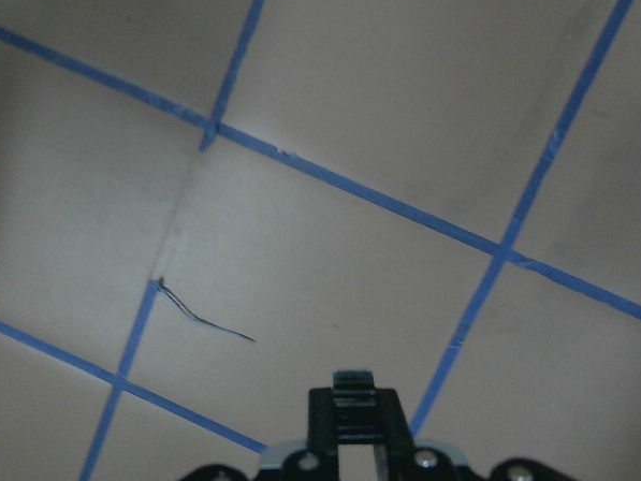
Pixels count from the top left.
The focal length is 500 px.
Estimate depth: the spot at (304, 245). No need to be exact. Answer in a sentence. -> The spot at (304, 245) has a depth from the camera of 40 cm.
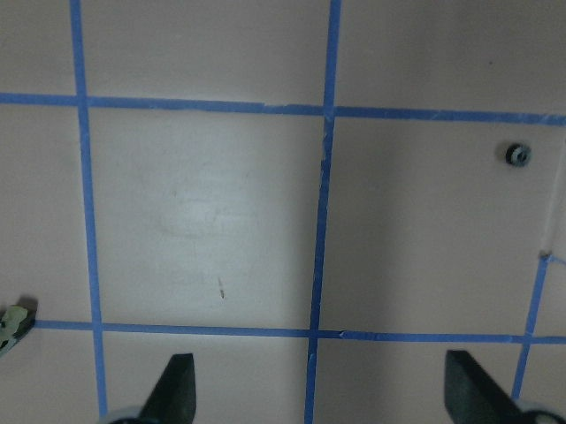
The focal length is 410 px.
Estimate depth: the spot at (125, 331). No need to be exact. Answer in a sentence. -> The spot at (125, 331) has a depth from the camera of 40 cm.
